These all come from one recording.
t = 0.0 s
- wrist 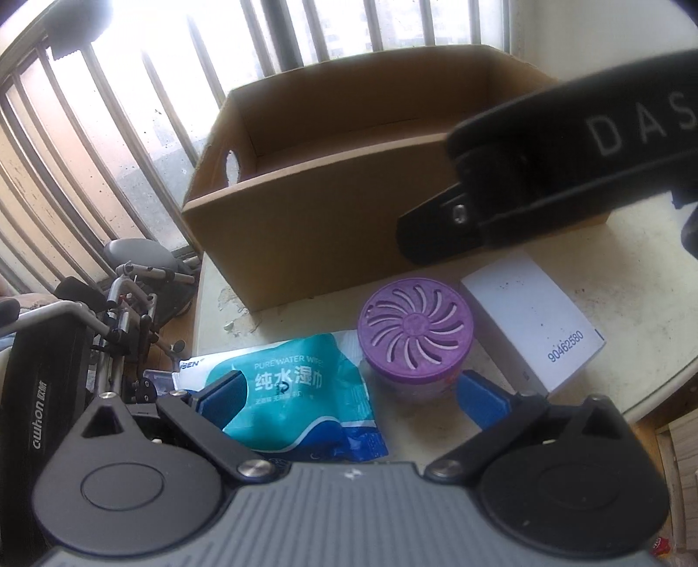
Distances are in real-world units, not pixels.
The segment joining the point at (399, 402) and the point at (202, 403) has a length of 14.5 centimeters.
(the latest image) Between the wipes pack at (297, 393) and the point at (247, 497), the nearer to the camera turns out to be the point at (247, 497).
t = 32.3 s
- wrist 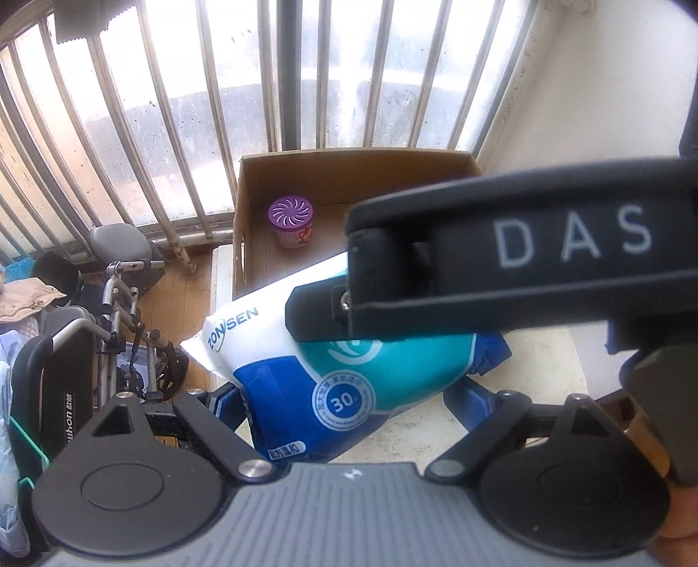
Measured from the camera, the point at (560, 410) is 7.9 centimeters away.
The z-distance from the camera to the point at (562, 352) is 48.6 centimeters.
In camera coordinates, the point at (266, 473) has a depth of 6.1 centimeters.
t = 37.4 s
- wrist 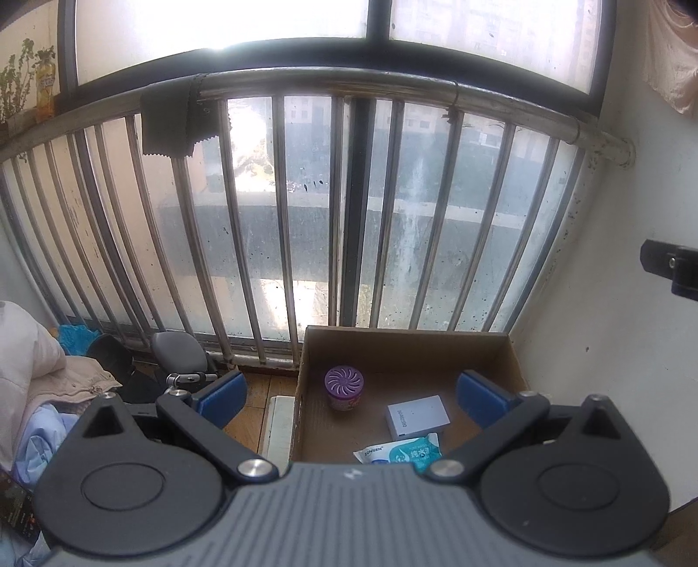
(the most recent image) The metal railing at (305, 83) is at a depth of 47.4 centimeters.
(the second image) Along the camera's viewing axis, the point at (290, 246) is 45.4 centimeters out.
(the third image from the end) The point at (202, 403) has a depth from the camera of 9.8 centimeters.
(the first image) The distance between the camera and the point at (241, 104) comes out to 36.3 centimeters.
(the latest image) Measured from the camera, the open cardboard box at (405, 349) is 54.5 centimeters away.
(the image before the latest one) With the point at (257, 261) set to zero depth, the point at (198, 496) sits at -39.7 centimeters.
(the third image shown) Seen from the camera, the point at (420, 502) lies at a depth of 5.2 centimeters.
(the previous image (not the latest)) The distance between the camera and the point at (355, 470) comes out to 6.2 centimeters.
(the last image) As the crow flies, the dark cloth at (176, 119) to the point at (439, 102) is 50.2 centimeters.
